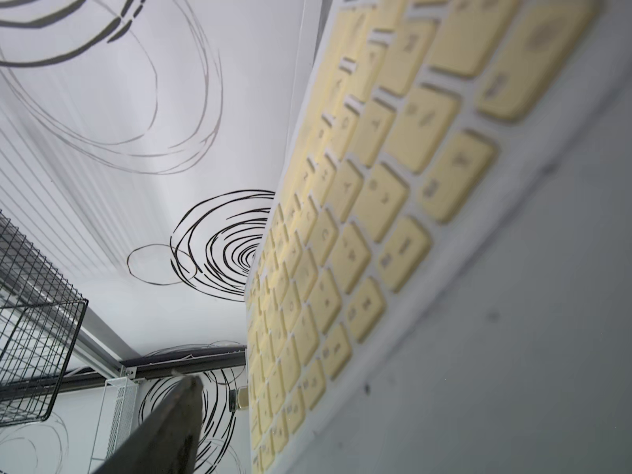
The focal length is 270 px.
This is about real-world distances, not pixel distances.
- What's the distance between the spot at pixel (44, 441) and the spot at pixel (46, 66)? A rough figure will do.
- Approx. 83 cm.
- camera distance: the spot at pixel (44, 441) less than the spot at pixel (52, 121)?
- No.
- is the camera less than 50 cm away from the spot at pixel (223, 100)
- Yes.
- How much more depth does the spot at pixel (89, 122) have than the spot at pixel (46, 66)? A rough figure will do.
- Approx. 4 cm.
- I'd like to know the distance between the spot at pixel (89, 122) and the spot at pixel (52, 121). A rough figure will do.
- Approx. 3 cm.
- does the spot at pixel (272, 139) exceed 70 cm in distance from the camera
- No.
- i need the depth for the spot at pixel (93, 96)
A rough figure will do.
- Approx. 23 cm.
